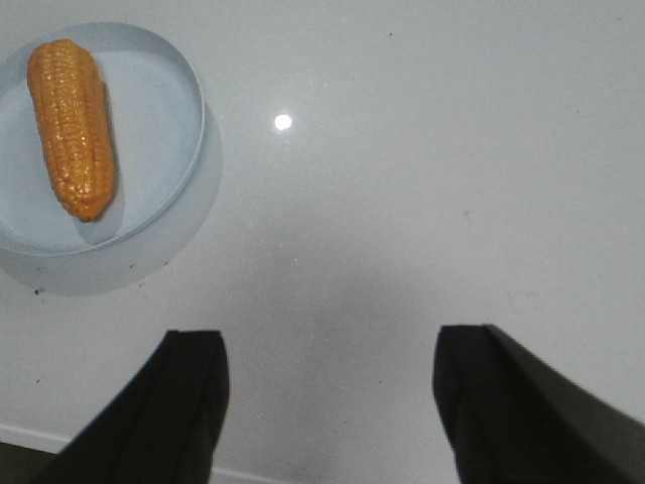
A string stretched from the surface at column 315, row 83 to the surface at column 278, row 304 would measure 165 mm.
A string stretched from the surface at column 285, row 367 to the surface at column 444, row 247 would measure 125 mm.
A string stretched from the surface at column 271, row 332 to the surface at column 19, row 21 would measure 337 mm.
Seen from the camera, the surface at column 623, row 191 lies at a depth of 320 mm.
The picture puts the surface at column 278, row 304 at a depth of 316 mm.
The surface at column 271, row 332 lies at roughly 311 mm from the camera.
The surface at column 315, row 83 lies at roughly 367 mm from the camera.
